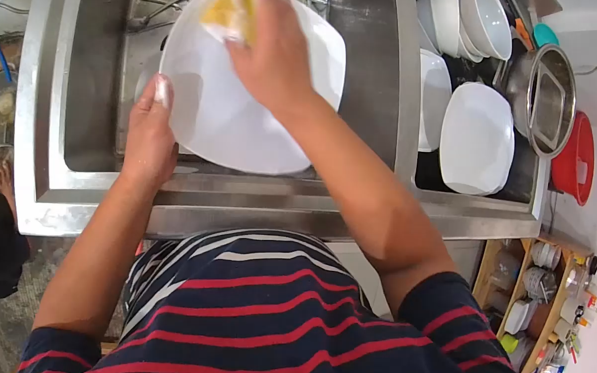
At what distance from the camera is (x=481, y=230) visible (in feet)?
1.90

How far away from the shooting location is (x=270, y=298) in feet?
0.83

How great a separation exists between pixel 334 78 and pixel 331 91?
19mm

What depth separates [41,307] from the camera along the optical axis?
9.48 inches

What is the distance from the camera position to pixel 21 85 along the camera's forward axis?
0.27 metres

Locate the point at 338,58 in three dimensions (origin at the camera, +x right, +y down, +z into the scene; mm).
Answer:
(61, -177, 398)

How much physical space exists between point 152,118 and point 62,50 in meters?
0.21

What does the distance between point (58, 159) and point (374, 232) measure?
1.342ft

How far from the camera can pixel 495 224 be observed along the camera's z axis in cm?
59.4

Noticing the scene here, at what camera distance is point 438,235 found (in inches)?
12.83

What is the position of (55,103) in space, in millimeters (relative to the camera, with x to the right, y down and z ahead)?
(-315, -125, 306)

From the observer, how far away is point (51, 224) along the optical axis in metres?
0.31

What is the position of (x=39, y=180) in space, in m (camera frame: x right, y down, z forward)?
(-0.333, -0.017, 0.296)

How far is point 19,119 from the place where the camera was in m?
0.27

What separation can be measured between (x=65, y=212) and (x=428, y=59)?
2.389 feet

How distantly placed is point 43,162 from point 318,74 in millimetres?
394

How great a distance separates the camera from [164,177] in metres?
0.33
